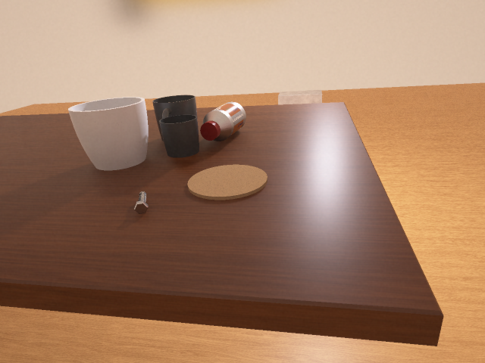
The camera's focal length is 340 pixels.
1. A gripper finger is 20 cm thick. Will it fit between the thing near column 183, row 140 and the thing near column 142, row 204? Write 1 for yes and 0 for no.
0
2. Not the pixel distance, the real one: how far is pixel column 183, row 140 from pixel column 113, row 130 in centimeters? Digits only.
10
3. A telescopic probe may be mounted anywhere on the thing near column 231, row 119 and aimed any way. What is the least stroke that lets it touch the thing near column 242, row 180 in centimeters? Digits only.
9
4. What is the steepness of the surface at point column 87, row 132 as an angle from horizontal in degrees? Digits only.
85
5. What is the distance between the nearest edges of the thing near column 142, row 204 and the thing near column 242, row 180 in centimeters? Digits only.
5
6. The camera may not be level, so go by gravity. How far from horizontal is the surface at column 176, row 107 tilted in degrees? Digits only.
89
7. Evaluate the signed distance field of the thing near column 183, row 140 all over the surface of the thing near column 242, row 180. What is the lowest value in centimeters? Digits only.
8
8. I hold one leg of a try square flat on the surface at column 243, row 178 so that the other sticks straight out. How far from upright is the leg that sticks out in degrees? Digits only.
0
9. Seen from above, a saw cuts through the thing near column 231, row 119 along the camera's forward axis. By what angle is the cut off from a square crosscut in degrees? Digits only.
71
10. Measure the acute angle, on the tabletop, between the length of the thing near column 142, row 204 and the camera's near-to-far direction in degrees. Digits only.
10
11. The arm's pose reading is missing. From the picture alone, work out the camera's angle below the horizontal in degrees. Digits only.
24
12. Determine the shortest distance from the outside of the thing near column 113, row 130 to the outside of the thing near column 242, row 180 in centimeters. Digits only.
11
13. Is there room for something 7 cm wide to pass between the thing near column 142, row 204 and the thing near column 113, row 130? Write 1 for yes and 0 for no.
1
